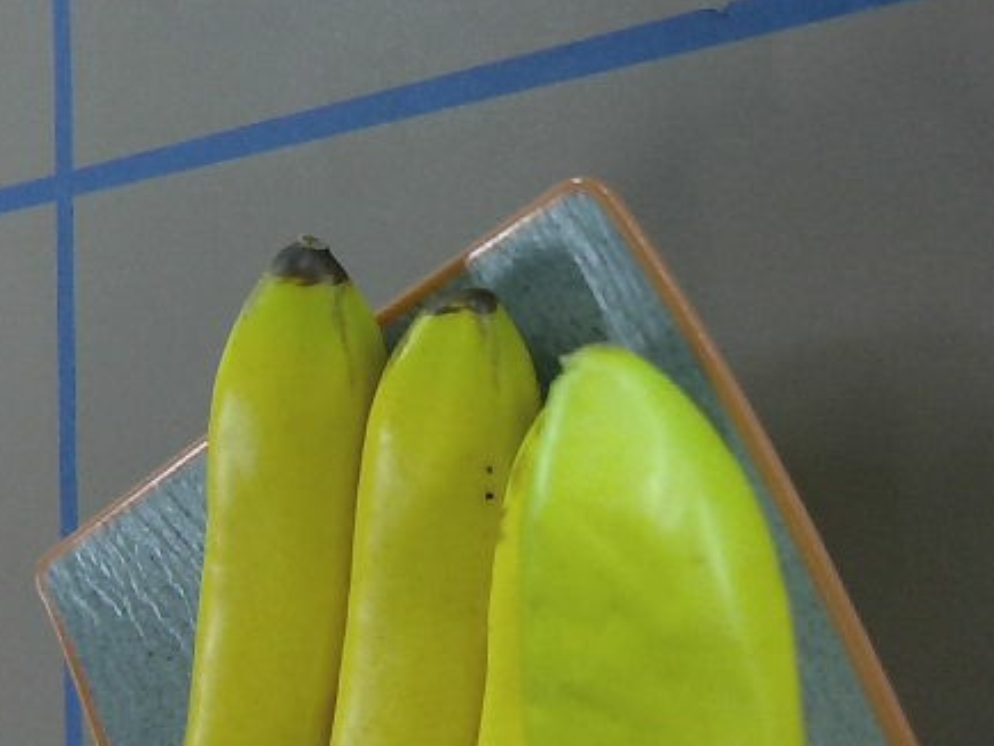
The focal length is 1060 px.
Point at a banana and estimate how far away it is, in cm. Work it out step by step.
Location: (298, 371)
Endpoints: (204, 560), (347, 581)
Apparent size = √((347 − 204)² + (581 − 560)²) = 145 px
True size ≈ 3.0 cm
Depth = focal length × true size / apparent size = 1060 × 3.0 / 145 = 21.9 cm
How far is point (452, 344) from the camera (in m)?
0.206
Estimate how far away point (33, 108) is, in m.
0.415
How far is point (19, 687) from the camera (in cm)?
41.3
